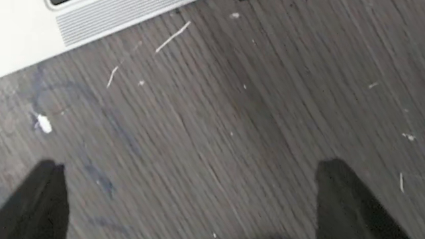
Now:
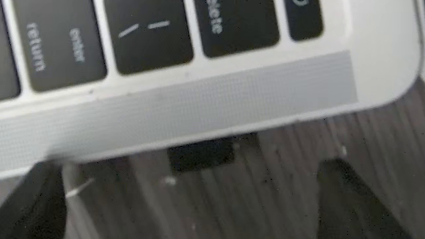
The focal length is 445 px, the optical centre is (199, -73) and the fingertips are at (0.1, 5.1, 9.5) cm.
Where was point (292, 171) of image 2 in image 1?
out of view
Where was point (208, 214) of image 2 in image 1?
[261, 31]
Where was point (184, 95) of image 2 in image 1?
out of view
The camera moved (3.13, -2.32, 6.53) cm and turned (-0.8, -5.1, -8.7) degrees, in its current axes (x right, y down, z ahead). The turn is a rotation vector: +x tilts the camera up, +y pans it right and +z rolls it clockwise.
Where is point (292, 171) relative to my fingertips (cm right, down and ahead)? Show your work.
In image 1: out of view, so can't triangulate
Estimated depth ≈ 10.3 cm
Right of the camera ≈ 2.2 cm
Down from the camera ≈ 5.3 cm
Offset = (right, down, depth) − fingertips = (2.2, 5.3, 10.3) − (0.1, 5.1, 9.5) = (2.1, 0.2, 0.8) cm
Between the fingers? maybe
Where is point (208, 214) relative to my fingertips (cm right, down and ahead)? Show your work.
In image 1: (261, 31)
Lens distortion: small
Without the rotation = (261, 31) rotated by (0.8, 5.1, 8.7) degrees = (285, 37)
Shift in y = 37 − 214 = -177 px
Pixels from centre = 37 − (-73) = 110 px
Depth = (focal length × move down − pixels from centre × move ahead) / shift = (445 × (-2.32) − 110 × 6.53) / (-177) = (-1032.4 − 718.3) / (-177) = -1750.7 / (-177) = 9.9 cm
Right of the camera ≈ 0.2 cm
Down from the camera ≈ 6.0 cm
Offset = (right, down, depth) − fingertips = (0.2, 6.0, 9.9) − (0.1, 5.1, 9.5) = (0.1, 0.9, 0.4) cm
Between the fingers? yes
